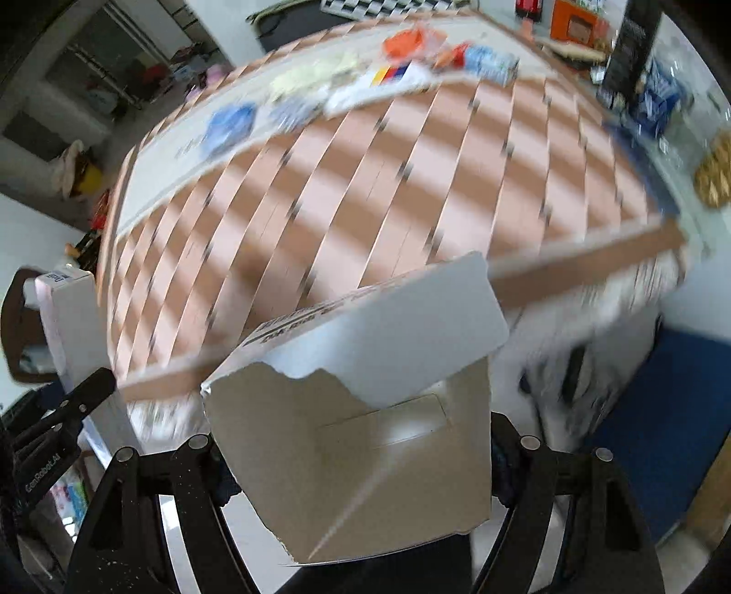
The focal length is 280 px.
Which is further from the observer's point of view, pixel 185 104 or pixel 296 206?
pixel 185 104

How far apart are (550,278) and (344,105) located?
1.073ft

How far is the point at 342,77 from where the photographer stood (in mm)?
324

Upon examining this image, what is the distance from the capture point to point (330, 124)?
303mm

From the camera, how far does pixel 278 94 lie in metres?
0.347

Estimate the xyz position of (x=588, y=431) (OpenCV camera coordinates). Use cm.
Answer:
(46.9, 25.2, 40.9)

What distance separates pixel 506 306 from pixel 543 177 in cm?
15.7

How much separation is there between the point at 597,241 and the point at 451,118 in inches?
8.59

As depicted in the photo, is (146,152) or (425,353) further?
(146,152)

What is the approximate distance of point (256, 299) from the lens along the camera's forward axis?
27.1cm

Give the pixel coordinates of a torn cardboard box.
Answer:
(365, 433)

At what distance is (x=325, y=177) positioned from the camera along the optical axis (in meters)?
0.284

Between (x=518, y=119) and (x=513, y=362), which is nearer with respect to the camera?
(x=513, y=362)

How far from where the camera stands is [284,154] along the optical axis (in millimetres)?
307

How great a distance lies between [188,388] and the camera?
0.888 ft

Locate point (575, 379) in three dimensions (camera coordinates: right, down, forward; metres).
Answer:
(0.424, 0.138, 0.434)

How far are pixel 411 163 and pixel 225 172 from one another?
0.831 feet

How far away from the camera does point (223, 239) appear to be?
0.299 m
